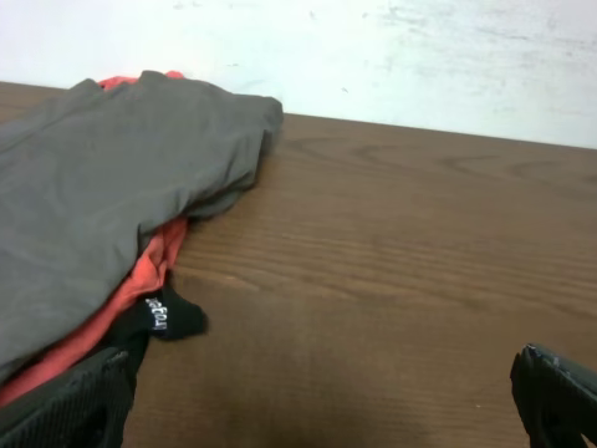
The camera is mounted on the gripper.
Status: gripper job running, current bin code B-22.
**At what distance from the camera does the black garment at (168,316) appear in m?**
0.258 m

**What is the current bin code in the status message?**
The current bin code is B-22.

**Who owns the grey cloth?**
I can't tell from the photo who owns the grey cloth.

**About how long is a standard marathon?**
About 42.2 kilometres

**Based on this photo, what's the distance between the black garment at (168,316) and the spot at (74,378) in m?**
0.187 m

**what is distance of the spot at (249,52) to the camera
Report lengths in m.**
0.546 m

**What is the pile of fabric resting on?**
The pile of fabric is resting on a brown wood-grain surface.

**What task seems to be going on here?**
Handling or sorting clothes

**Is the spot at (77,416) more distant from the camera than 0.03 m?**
Yes

